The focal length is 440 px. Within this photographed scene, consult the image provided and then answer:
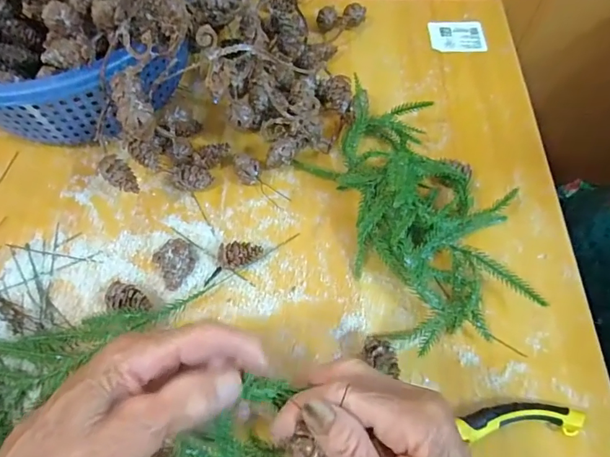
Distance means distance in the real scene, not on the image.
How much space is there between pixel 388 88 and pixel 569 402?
1.053ft

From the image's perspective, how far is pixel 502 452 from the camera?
300 mm

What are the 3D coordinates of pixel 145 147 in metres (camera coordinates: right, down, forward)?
(-0.130, -0.066, 0.351)

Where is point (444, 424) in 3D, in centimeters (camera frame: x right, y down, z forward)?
(6.4, 9.0, 20.3)

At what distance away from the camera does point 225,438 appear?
22.8cm

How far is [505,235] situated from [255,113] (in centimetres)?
24.0

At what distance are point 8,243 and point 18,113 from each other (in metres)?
0.11

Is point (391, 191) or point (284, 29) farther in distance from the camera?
point (284, 29)

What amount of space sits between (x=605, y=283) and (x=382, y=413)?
0.43 meters

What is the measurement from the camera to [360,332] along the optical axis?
0.34m

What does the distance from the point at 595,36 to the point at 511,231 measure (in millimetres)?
381

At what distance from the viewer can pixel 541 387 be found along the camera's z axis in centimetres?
32.0

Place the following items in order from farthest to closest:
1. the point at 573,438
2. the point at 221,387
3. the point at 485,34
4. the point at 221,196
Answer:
the point at 485,34 → the point at 221,196 → the point at 573,438 → the point at 221,387

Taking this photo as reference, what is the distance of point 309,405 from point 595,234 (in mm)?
464

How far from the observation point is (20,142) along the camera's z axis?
43.0cm

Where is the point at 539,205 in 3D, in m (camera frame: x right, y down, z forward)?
(0.205, -0.020, 0.392)

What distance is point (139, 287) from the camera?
350 mm

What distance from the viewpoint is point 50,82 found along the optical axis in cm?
31.5

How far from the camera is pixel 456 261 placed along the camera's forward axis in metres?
0.35

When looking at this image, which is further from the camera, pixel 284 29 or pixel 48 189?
pixel 284 29

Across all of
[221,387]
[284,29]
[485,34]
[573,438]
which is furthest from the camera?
[485,34]

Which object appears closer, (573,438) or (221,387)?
(221,387)

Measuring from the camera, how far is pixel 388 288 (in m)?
0.35
